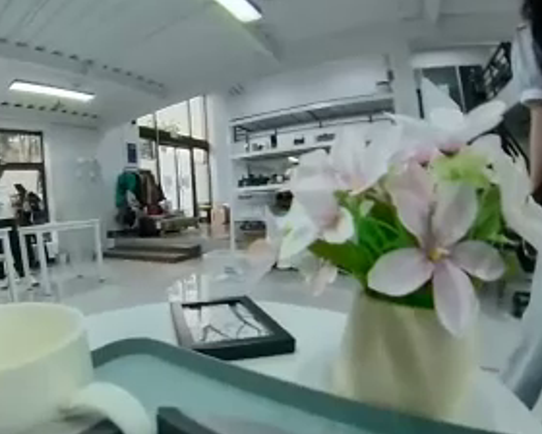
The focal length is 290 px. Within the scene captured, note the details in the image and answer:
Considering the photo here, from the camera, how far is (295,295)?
2852mm

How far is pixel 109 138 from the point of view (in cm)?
549.1

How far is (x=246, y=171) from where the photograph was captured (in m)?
4.33

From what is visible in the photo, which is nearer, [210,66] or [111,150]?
[210,66]

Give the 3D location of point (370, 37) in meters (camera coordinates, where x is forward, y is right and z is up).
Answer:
(3.796, 1.410, 2.253)

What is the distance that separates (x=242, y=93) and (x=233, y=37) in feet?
13.53

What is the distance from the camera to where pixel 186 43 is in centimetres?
353.7

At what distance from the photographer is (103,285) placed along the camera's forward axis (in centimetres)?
298.3

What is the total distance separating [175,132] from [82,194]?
2576 millimetres

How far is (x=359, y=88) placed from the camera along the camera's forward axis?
788.2 cm

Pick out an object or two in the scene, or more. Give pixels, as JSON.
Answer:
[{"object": "tray", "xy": [390, 431]}, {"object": "dark framed card", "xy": [231, 326]}, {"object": "looped handle", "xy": [140, 425]}]

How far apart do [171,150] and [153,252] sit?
279.3cm

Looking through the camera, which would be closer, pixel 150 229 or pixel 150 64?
pixel 150 64

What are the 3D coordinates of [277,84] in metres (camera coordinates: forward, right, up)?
(7.947, 0.335, 3.478)

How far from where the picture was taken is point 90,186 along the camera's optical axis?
5.07m

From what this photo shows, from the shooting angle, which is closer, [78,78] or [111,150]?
[78,78]

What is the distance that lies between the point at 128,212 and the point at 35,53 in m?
3.78

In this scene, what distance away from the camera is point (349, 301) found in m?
2.72
